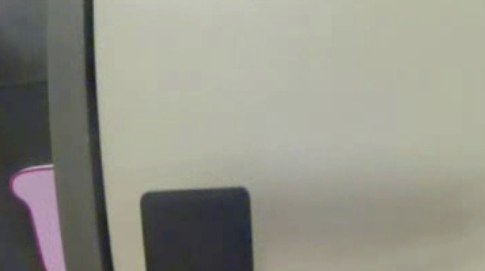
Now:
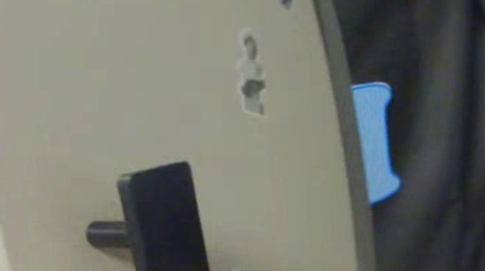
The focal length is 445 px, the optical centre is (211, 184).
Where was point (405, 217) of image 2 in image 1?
out of view
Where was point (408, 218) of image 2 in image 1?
out of view
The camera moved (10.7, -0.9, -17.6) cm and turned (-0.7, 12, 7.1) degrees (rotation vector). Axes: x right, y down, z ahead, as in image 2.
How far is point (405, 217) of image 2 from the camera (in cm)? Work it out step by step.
Match in image 1: out of view, so can't triangulate
Depth ~ 98.5 cm
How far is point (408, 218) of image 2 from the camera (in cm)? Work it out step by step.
Match in image 1: out of view, so can't triangulate
Depth ~ 98.5 cm
